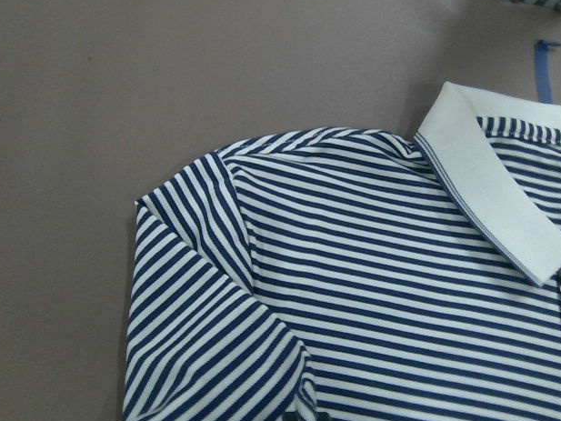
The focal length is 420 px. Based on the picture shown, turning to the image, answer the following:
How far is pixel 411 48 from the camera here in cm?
27.0

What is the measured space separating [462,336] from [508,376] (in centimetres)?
2.9

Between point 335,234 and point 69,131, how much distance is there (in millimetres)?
150

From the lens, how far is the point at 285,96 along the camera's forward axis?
0.246 metres

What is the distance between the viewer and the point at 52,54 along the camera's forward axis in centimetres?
23.3

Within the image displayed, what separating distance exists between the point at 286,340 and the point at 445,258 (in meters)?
0.099

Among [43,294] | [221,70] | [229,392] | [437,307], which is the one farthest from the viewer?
[221,70]

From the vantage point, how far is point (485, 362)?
20.8 centimetres

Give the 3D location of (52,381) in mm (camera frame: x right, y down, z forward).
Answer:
(-100, 75, 183)

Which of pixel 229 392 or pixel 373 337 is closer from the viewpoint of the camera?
pixel 229 392

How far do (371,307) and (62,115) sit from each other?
18.9 cm

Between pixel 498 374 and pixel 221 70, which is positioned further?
pixel 221 70

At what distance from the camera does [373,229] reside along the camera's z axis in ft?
0.740

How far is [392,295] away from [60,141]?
18.8 cm

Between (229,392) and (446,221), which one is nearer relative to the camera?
(229,392)

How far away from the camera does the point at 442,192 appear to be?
0.772 ft

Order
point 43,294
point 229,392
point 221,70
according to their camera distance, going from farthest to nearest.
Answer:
point 221,70, point 43,294, point 229,392

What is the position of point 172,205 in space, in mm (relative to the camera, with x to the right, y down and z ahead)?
(-54, -3, 209)

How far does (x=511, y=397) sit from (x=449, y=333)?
0.041 meters

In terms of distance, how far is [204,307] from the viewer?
0.622ft

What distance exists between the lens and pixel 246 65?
24.8 cm

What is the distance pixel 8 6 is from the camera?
0.239 m

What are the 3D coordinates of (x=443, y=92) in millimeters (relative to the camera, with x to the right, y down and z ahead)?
(92, -67, 240)
